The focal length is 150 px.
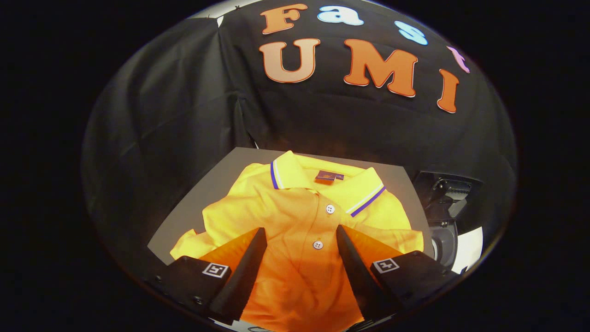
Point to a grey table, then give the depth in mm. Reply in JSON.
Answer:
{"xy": [193, 203], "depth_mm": 232}

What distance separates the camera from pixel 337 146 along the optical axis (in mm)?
899

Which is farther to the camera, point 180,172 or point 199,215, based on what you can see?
point 180,172

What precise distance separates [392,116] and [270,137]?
31.60 inches

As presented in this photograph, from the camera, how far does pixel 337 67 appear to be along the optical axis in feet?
1.82

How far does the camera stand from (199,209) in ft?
0.73

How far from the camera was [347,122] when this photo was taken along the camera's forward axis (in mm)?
764

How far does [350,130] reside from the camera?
0.79 meters

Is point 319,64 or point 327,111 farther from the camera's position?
point 327,111

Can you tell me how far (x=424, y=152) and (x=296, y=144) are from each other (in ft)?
2.83

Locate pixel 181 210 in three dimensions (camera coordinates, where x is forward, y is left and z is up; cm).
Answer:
(21.4, 22.4, -8.5)

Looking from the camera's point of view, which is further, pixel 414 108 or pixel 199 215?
pixel 414 108

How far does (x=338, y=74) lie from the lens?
585mm

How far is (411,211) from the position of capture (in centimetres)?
21.0

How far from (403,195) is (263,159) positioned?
1.050ft

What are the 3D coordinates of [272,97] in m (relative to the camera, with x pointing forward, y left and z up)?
(0.795, 0.157, 0.518)

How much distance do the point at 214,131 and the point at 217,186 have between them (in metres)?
0.68

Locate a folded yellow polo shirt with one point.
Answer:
(299, 221)

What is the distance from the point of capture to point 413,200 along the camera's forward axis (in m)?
0.23
